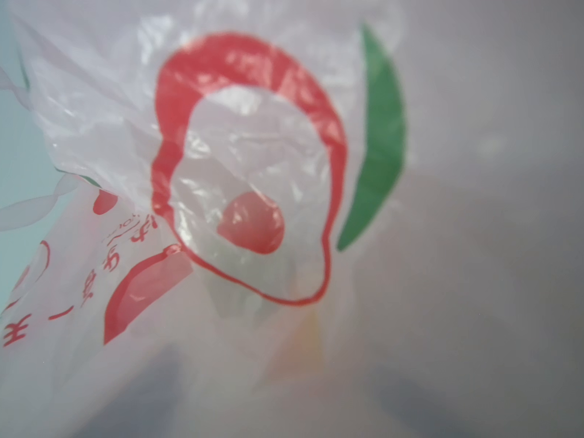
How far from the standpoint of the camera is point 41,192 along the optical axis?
355 millimetres

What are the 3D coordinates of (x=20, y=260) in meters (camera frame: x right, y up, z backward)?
(-0.427, -0.062, -0.362)

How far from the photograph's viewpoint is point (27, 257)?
366mm

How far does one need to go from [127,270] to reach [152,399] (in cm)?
7.1

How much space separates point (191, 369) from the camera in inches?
3.46

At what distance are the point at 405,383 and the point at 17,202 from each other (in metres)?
0.517

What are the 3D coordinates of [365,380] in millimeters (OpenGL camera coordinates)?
(23, -48, -79)

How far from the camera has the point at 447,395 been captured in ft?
0.236

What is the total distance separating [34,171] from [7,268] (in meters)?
0.148

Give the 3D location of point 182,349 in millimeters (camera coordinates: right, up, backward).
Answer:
(-43, -48, -94)

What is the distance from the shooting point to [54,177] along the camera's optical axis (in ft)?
1.183

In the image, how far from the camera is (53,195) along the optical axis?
0.366 m

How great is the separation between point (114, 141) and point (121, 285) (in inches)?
2.87

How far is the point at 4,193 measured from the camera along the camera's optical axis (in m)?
0.327

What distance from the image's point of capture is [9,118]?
31.0 centimetres

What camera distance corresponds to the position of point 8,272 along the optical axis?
1.164ft
